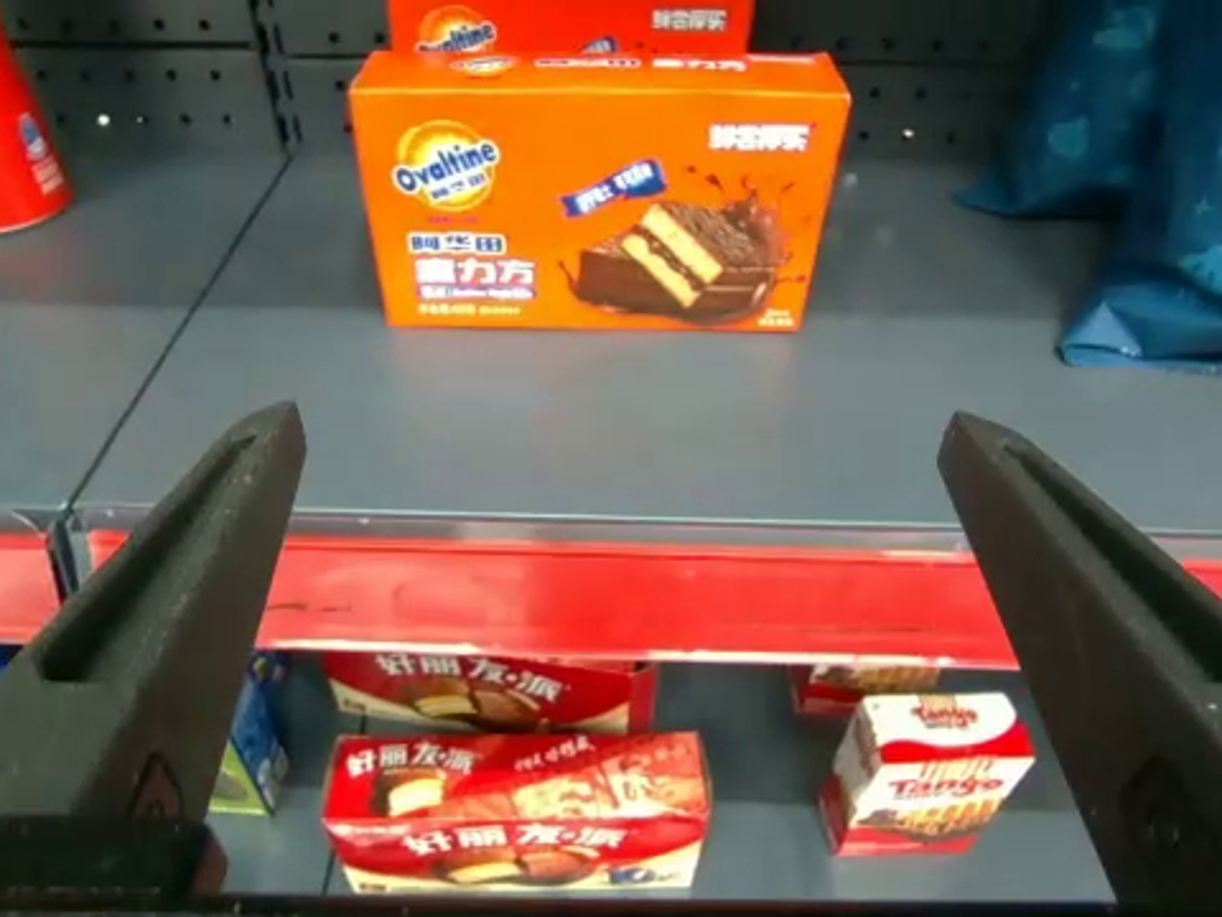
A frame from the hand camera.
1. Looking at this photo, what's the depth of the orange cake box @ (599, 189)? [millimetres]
Approximately 333 mm
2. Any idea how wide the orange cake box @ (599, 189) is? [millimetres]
Approximately 108 mm
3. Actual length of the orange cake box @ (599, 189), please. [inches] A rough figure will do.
Approximately 7 in
